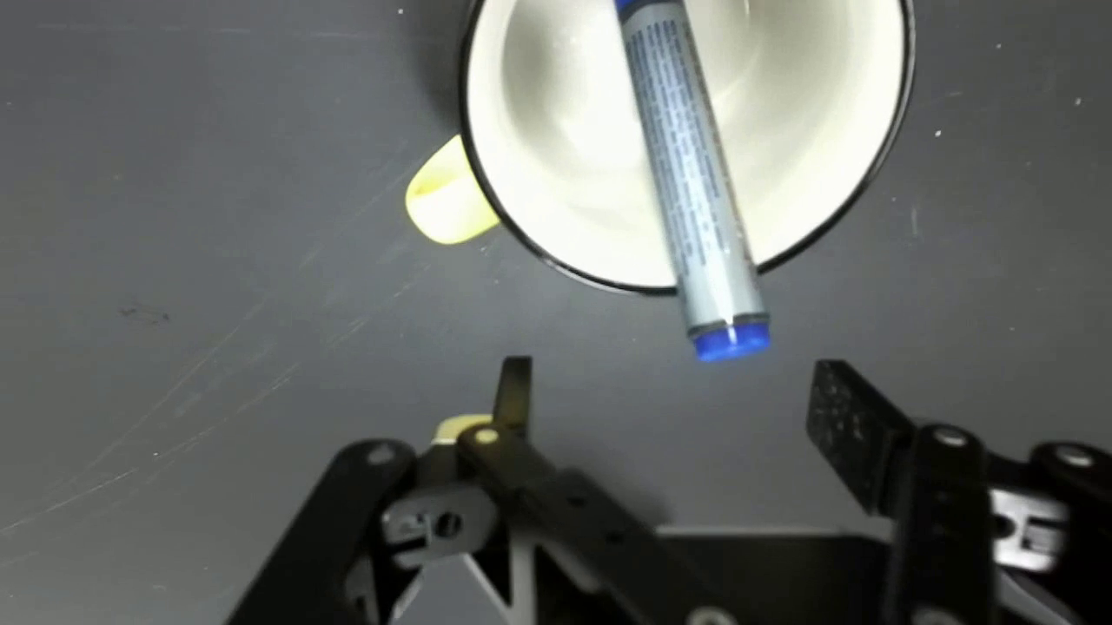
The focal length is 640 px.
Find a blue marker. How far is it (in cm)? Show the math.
Pixel: (692, 182)
Edges: (654, 184), (726, 166)
Size in the image = sqrt((726 - 654)**2 + (184 - 166)**2) = 74 px
Actual size ~ 1.6 cm
Depth = focal length * actual size / size in the image = 640 * 1.6 / 74 = 13.8 cm
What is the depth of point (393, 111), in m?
0.221
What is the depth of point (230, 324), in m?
0.273
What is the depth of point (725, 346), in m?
0.139
